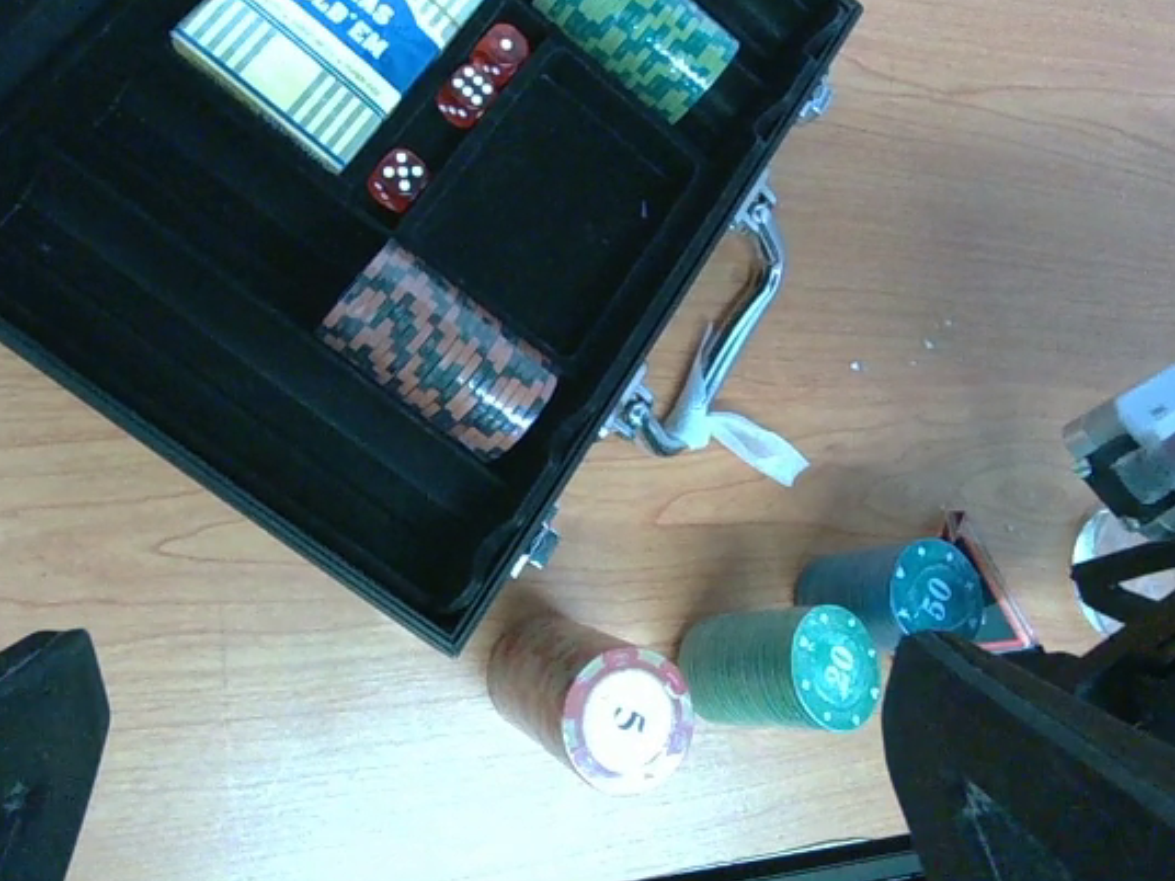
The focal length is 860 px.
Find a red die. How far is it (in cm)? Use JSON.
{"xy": [400, 178], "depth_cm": 28.6}
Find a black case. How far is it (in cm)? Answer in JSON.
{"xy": [64, 182], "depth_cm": 25.8}
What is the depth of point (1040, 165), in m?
0.406
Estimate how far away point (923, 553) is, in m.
0.290
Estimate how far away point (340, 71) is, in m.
0.277
